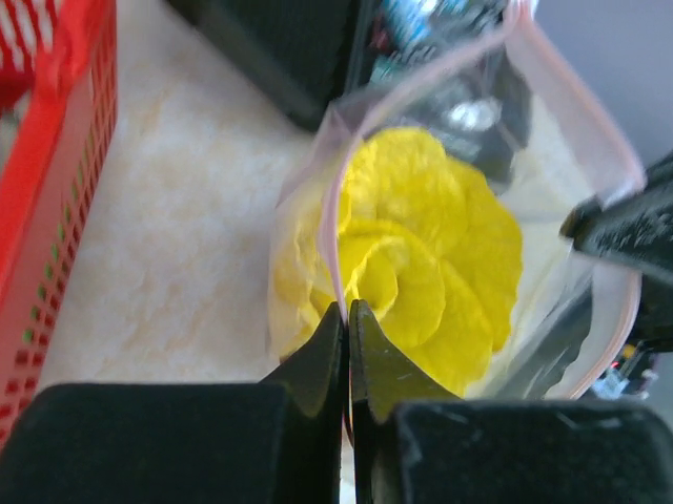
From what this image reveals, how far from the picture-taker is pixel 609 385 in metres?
0.55

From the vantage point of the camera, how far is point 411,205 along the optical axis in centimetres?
18.6

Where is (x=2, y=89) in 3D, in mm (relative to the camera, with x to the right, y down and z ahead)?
(-292, -142, 402)

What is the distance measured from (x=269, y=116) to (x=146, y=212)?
0.17 m

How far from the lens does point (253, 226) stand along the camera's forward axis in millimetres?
471

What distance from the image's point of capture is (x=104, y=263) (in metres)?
0.42

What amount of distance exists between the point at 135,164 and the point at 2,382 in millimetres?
245

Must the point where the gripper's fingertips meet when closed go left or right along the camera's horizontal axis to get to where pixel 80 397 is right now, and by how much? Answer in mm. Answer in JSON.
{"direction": "left", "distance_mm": 25}

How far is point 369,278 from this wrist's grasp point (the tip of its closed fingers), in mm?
27

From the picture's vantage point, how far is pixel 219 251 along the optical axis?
0.45 meters

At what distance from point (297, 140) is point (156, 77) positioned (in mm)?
161

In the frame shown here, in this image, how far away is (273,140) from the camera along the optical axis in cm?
50.5

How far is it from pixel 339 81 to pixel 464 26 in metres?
0.20

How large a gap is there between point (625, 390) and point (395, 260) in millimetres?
530

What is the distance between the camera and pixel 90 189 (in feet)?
1.31

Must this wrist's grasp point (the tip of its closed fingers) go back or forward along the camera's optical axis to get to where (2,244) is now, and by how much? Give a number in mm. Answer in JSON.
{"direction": "forward", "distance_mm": 43}

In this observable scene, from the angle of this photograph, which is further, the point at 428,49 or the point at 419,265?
the point at 428,49

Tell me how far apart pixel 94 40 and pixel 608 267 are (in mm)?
266

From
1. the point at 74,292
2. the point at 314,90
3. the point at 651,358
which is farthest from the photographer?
the point at 651,358

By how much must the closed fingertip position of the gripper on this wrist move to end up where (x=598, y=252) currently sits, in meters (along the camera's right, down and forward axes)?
(0.085, -0.019, 0.002)

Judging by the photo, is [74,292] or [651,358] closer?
[74,292]

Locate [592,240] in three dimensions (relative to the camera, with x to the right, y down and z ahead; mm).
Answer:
(85, -4, 148)

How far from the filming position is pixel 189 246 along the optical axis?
44.6 cm

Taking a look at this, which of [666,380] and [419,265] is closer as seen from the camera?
[419,265]

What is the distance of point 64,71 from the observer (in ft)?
0.69

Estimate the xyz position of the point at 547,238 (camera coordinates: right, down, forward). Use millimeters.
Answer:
(98, -6, 207)

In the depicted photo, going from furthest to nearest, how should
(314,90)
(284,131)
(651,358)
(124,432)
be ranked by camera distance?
(651,358) > (284,131) > (314,90) > (124,432)
